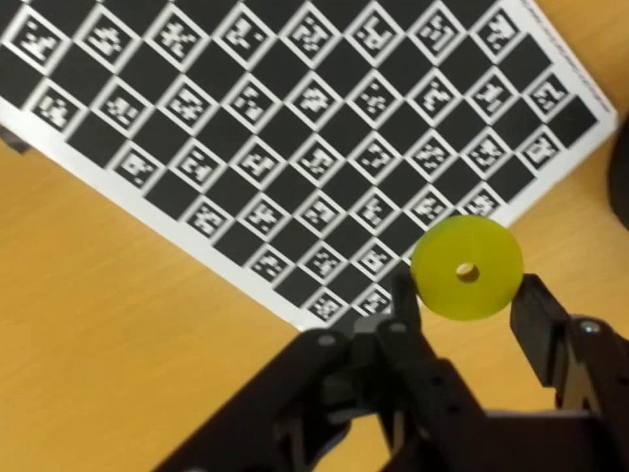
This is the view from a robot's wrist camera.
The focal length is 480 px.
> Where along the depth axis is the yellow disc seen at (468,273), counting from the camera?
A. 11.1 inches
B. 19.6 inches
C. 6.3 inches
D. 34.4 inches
C
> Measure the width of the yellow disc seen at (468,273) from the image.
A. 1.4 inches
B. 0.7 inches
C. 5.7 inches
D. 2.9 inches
A
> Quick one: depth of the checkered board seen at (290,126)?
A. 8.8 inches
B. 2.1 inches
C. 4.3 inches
A
